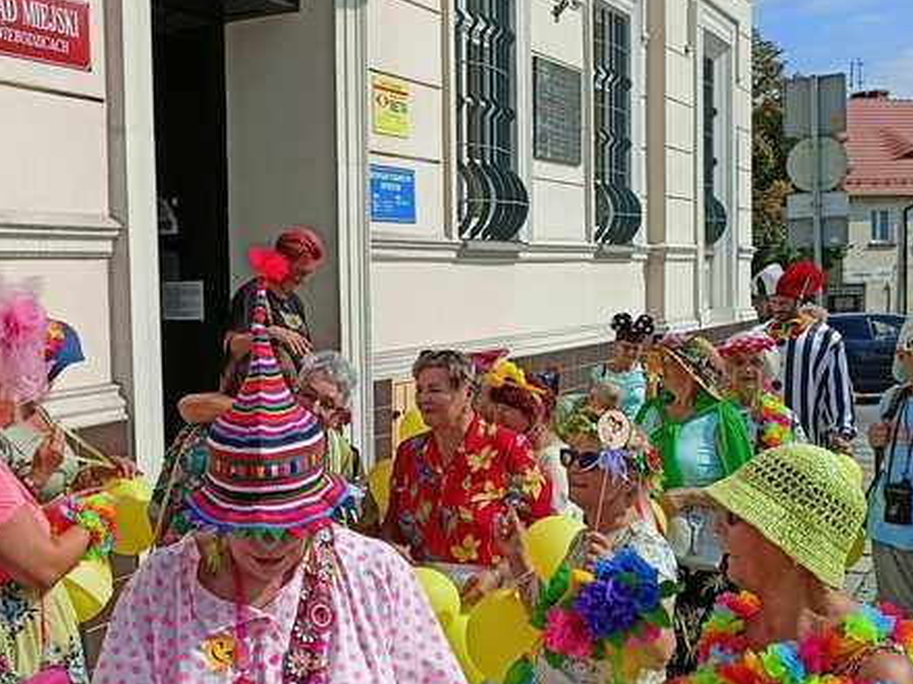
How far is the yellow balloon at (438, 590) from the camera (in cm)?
390.2
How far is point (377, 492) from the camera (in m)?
5.053
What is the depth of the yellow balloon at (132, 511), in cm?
426.2
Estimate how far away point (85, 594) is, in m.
3.904
